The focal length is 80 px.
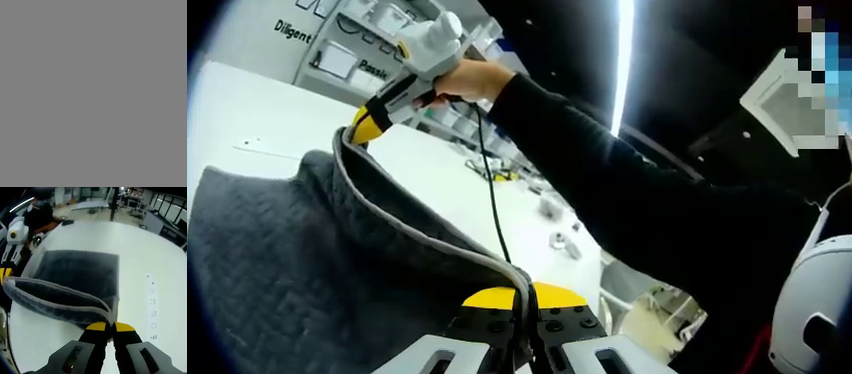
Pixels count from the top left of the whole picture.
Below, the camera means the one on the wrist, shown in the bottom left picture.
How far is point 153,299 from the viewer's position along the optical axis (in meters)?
0.224

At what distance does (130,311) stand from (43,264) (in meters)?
0.371

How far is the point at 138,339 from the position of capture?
5.4 centimetres

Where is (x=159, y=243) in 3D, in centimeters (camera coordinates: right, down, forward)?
(44.2, -27.2, 39.6)

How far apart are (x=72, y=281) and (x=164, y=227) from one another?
217.3 centimetres

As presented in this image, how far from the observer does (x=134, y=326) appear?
18.9 cm

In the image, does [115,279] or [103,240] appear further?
[103,240]

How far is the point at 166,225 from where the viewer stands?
3.190 ft

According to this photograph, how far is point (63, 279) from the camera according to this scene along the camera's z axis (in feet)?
0.868

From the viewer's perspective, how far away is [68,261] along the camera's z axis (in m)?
0.300

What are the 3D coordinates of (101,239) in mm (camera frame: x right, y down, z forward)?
(35, -201, 373)

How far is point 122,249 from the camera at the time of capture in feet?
1.101

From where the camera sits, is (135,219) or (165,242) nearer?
(165,242)

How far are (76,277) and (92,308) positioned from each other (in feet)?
0.547

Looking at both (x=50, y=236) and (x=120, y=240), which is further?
(x=50, y=236)

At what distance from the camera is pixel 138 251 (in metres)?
0.335

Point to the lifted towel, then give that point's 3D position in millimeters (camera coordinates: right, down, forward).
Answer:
(75, 280), at (-57, 0, 260)

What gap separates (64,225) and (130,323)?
694mm
